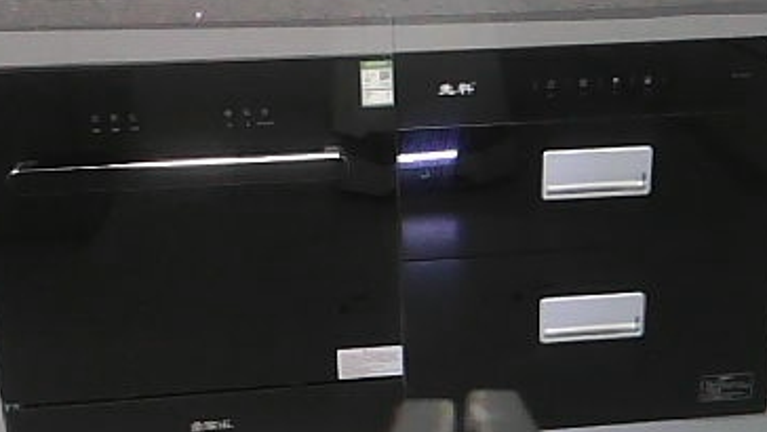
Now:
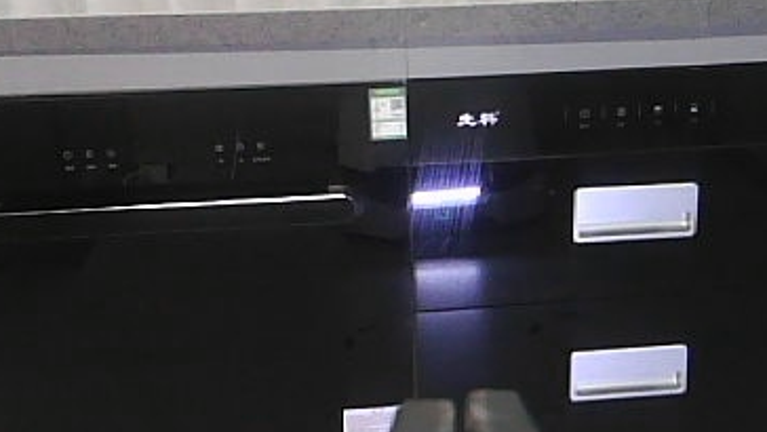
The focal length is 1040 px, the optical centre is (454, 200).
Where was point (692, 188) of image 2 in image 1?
[647, 151]
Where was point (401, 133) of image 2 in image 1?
[388, 101]
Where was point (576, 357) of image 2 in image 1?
[544, 303]
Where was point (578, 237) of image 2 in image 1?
[546, 194]
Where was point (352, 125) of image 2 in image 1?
[345, 93]
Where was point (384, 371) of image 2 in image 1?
[373, 315]
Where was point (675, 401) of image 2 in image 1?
[633, 343]
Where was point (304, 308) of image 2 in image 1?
[302, 257]
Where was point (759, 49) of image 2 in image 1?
[704, 27]
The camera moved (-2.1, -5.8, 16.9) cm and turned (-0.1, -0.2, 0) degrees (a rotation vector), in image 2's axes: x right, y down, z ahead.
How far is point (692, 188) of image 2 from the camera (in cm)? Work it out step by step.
Match in image 1: (647, 151)
Lens distortion: small
Without the rotation = (647, 151) rotated by (0.1, 0.2, 0) degrees = (651, 149)
Shift in x = 651 - 692 = -41 px
Pixels from centre = 651 - 454 = 197 px
Depth = (focal length * move right - pixels from centre * move ahead) / shift = (1040 * (-2.1) - 197 * 16.9) / (-41) = (-2184 - 3329.3) / (-41) = -5513.3 / (-41) = 134.5 cm
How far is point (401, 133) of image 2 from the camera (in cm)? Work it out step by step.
Match in image 1: (388, 101)
Lens distortion: small
Without the rotation = (388, 101) rotated by (0.1, 0.2, 0) degrees = (392, 99)
Shift in y = 99 - 133 = -34 px
Pixels from centre = 99 - 200 = -101 px
Depth = (focal length * move down - pixels from centre * move ahead) / shift = (1040 * (-5.8) - (-101) * 16.9) / (-34) = (-6032 - (-1706.9)) / (-34) = -4325.1 / (-34) = 127.2 cm
